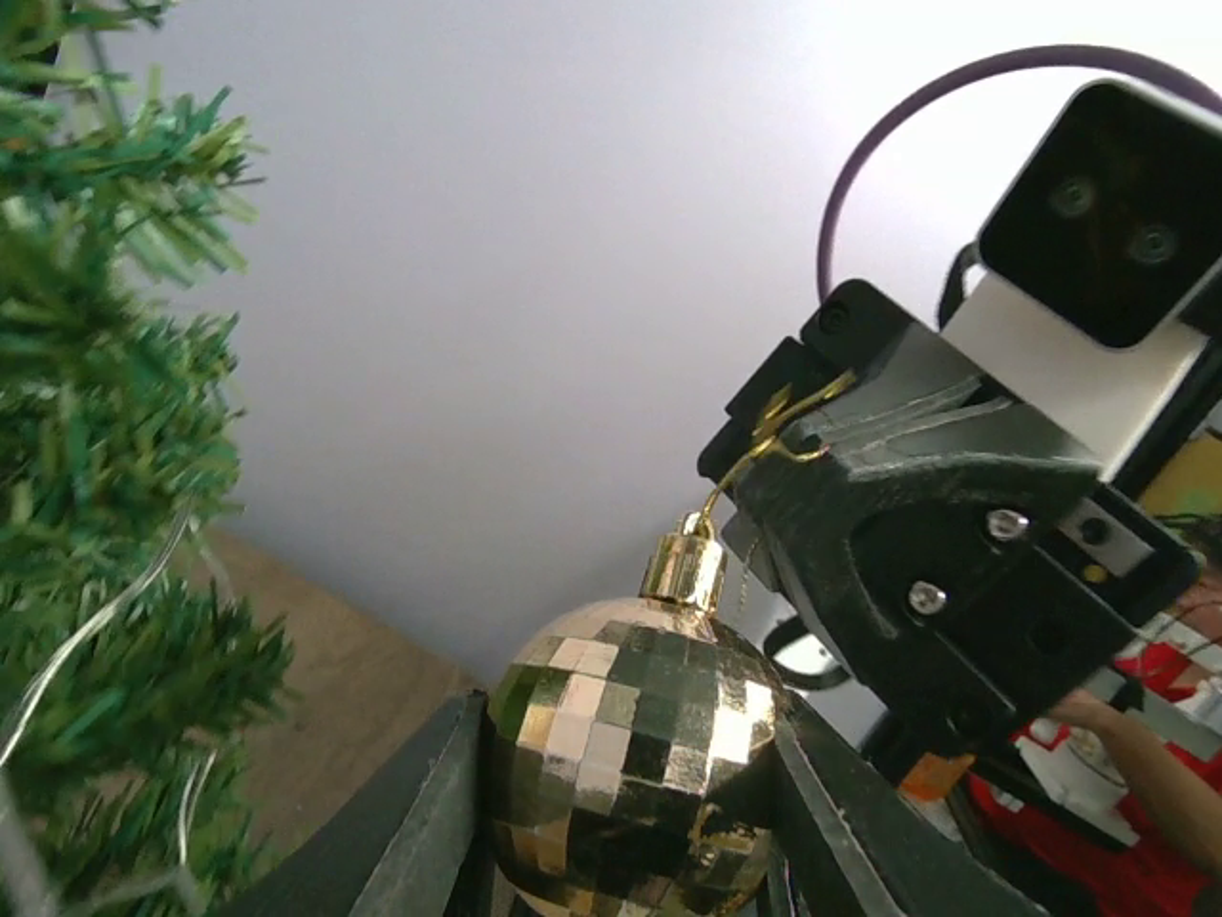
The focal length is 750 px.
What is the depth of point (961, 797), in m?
1.056
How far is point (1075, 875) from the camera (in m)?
1.211
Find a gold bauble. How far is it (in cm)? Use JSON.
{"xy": [631, 763], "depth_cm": 7.4}
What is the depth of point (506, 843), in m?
0.070
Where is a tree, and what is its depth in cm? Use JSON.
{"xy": [138, 673], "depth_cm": 15.0}
